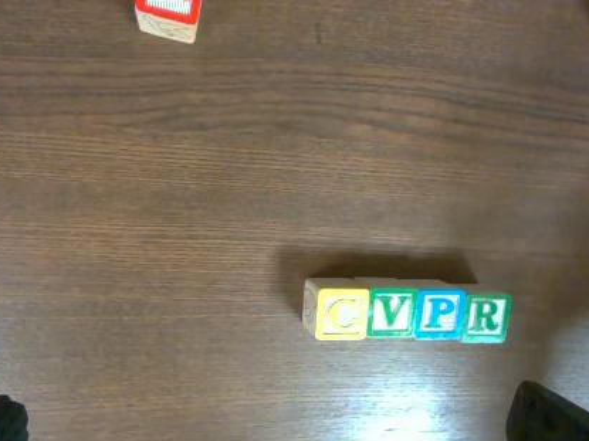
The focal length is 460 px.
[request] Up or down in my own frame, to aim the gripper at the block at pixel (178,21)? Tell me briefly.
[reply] The gripper should go up.
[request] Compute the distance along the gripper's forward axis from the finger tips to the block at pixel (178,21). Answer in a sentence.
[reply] The block at pixel (178,21) lies ahead of the gripper tips, along the gripper axis, by 18.4 centimeters.
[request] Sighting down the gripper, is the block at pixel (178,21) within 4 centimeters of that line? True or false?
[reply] false
